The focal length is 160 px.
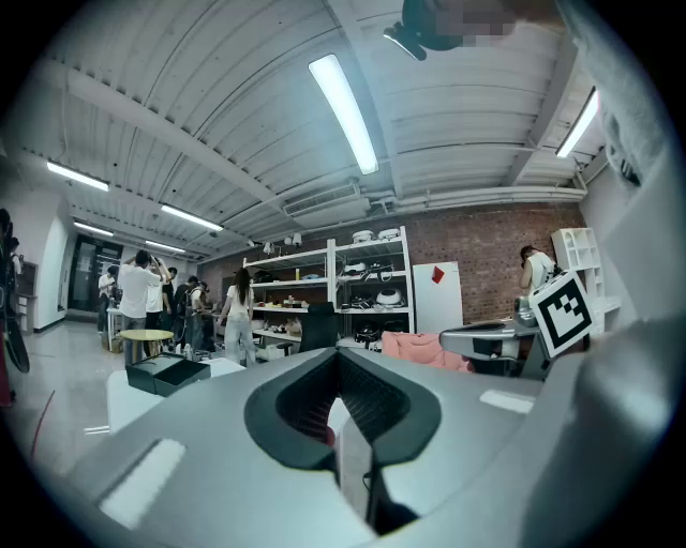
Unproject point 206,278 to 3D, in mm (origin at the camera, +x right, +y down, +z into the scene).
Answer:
(-4927, 301, 4986)

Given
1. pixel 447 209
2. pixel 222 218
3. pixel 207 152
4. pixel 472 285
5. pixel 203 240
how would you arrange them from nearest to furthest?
pixel 207 152 → pixel 472 285 → pixel 447 209 → pixel 222 218 → pixel 203 240

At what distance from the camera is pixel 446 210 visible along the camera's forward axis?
234.5cm

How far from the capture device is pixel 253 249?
4.077 metres

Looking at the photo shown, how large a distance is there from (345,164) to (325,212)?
859 mm

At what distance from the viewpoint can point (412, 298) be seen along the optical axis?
172.8cm

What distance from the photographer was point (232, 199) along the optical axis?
2.524m

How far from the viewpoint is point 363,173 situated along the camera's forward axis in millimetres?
1665

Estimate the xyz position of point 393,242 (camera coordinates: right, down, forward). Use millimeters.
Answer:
(687, -359, 1960)

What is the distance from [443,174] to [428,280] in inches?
67.76

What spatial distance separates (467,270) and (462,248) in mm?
348

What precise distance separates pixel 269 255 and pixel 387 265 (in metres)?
2.362

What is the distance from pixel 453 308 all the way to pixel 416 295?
0.461 m

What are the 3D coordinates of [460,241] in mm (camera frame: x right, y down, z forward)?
(1922, -469, 2194)

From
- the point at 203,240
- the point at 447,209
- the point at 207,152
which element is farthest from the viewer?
the point at 203,240

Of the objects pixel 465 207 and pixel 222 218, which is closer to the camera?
pixel 465 207

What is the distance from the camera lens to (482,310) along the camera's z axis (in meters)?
1.893

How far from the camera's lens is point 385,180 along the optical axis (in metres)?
2.275

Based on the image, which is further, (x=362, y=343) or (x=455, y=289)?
(x=362, y=343)

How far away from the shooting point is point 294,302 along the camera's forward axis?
259.3 cm

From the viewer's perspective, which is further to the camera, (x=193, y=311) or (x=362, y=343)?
(x=193, y=311)

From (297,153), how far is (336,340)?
237.9 centimetres

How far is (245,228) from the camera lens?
373.7cm
